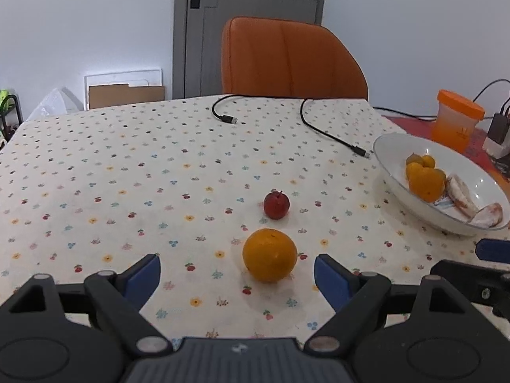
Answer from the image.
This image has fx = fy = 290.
The breadth of the small red apple is about 1.0 inches.
From where the picture was taken, the small red apple is about 10.3 inches away.
The estimated distance from the small red apple located at column 276, row 204 to the orange chair located at column 293, row 59 is 22.9 inches.
